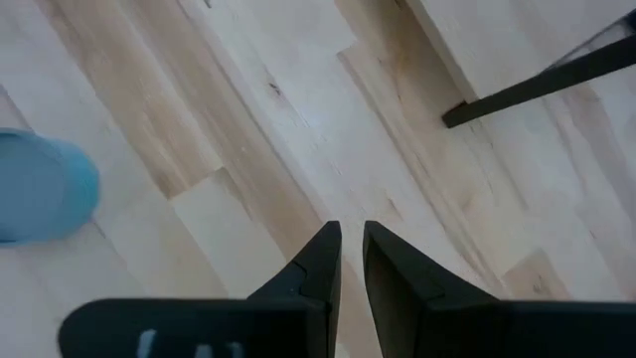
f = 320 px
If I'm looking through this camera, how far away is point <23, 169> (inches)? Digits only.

7

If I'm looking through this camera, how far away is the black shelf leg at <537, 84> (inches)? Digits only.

6

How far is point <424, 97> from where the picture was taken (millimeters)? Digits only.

249

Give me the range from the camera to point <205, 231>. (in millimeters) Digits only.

218

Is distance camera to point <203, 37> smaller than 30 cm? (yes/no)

Yes

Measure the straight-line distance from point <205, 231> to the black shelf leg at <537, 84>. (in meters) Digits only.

0.21

